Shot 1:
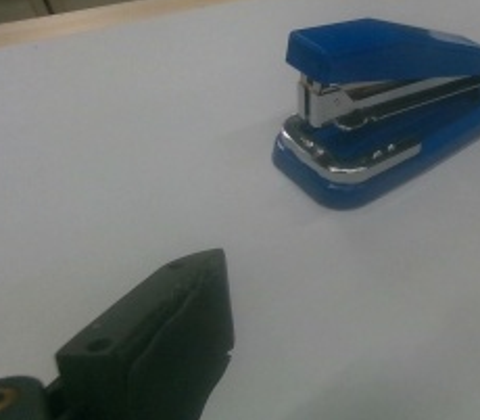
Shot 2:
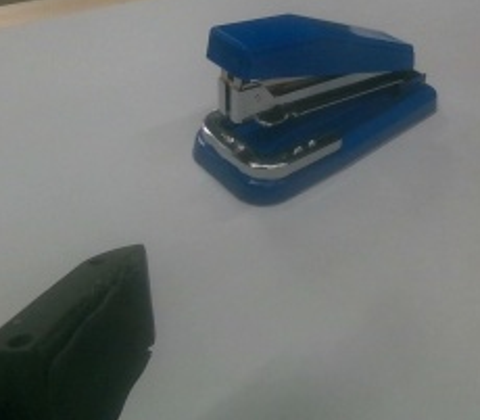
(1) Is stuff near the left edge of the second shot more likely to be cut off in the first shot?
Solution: no
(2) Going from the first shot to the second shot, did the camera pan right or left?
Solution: right
